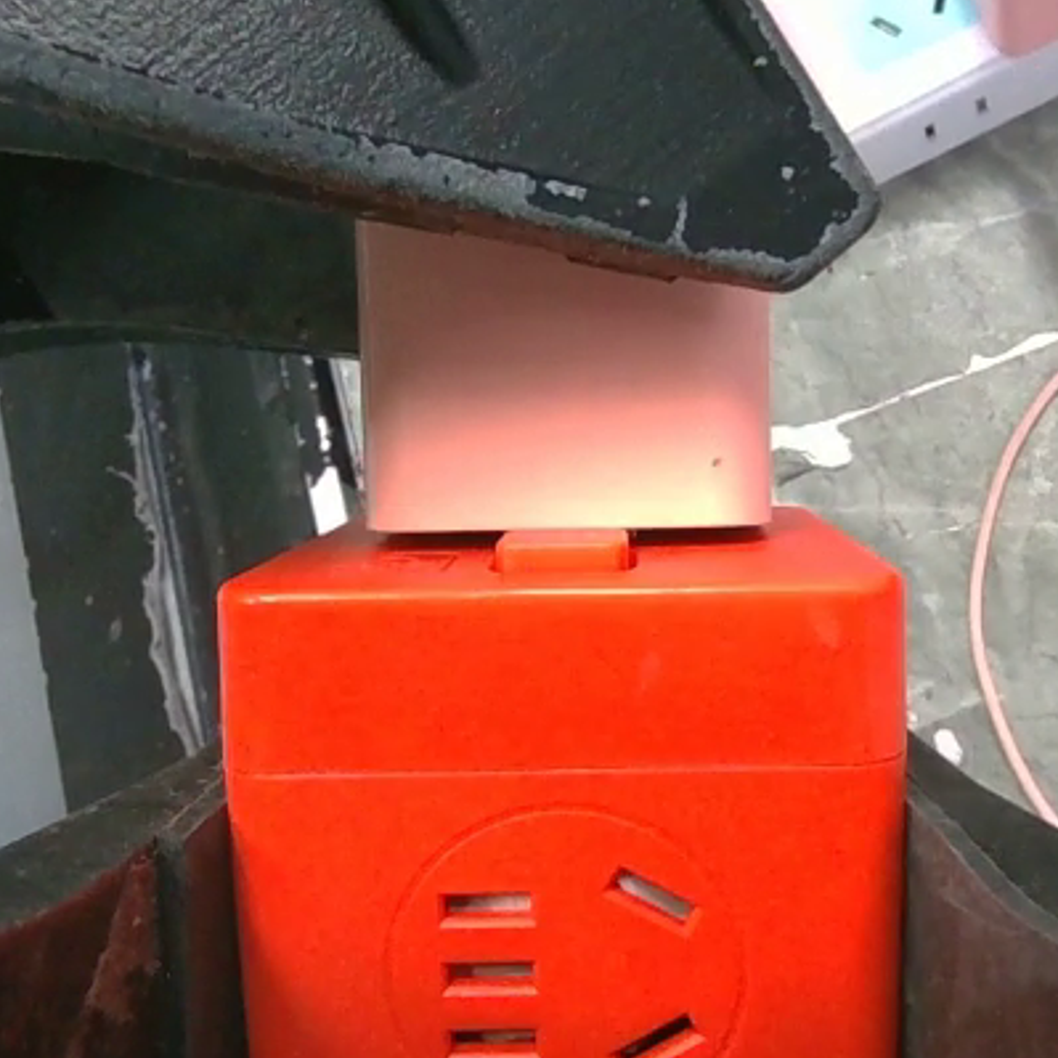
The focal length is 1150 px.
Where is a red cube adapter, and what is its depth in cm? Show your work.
Pixel: (566, 725)
Opposite edges: (237, 859), (900, 859)
Apparent span = 900 - 237 = 663 px
Actual span ~ 5.7 cm
Distance from the camera = focal length * actual span / apparent span = 1150 * 5.7 / 663 = 9.9 cm
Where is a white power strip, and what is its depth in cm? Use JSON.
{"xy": [918, 83], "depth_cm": 26.4}
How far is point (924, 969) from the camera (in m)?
0.10
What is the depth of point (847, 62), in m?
0.27
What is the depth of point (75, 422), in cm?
37.5
